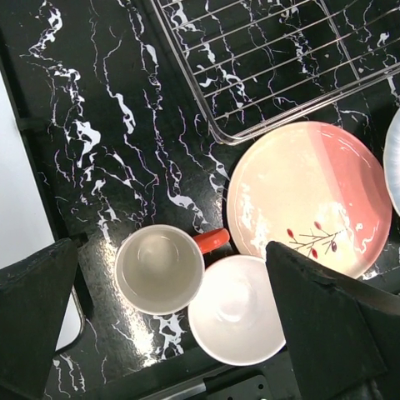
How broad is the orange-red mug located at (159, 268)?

Close to 7.7 cm.

